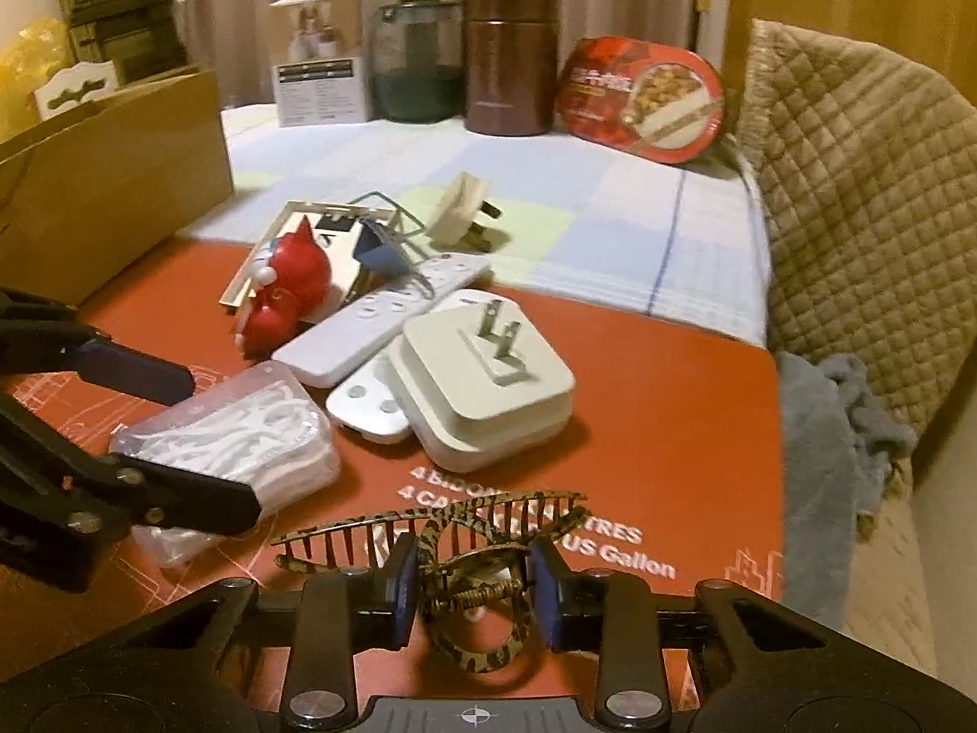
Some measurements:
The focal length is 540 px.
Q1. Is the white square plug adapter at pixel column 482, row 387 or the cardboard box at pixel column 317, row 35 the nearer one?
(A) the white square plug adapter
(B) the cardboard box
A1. (A) the white square plug adapter

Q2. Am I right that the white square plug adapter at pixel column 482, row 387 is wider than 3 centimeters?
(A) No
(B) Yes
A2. (B) Yes

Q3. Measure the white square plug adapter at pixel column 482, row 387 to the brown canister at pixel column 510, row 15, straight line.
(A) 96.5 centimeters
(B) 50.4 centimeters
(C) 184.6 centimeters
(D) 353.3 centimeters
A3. (B) 50.4 centimeters

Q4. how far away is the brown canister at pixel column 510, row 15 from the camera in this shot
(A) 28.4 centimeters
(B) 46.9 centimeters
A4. (B) 46.9 centimeters

